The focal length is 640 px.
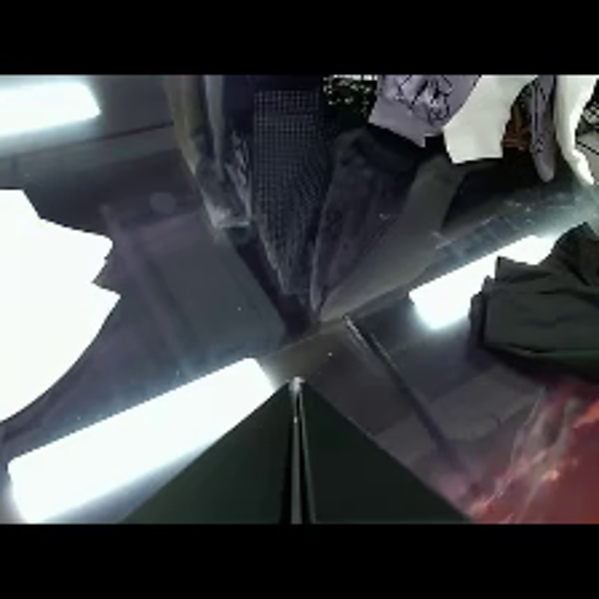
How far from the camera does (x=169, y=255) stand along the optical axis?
0.69 metres

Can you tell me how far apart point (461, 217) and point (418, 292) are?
161 mm

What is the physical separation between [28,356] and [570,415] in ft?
1.85

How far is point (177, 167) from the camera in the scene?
0.77 m

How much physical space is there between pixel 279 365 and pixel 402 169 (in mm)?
383

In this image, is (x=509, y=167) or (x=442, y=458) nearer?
(x=442, y=458)

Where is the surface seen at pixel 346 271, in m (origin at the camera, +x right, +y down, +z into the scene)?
(0.077, -0.044, 0.743)

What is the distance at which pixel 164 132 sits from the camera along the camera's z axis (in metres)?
0.80

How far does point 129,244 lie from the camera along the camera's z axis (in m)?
0.69

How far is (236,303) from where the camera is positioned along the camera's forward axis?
679 mm

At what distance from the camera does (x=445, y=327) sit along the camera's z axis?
2.397 feet

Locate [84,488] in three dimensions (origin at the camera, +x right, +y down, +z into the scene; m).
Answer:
(-0.161, 0.147, 0.530)

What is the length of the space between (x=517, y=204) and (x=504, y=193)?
0.96 inches

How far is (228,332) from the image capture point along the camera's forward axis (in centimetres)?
65.5

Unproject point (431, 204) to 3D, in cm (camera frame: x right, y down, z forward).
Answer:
(20.2, -14.0, 85.2)

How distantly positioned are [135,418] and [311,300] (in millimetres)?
235

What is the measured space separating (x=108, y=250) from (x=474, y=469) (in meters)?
0.43

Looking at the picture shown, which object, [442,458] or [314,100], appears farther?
[314,100]

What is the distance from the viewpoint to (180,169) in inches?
30.45

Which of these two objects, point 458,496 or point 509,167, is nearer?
point 458,496

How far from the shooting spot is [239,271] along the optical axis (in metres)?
0.70
